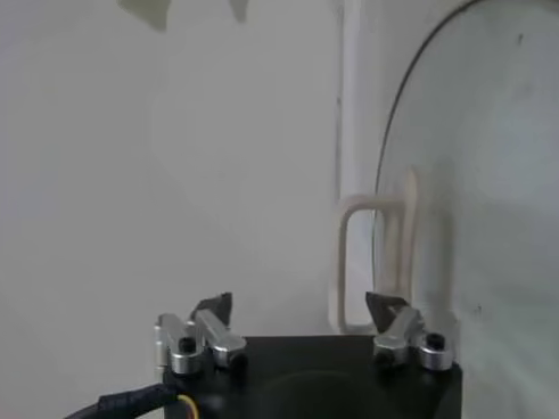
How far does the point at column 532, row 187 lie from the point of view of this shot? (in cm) 15.5
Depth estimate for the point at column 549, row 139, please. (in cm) 14.5
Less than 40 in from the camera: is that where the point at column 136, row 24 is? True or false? True
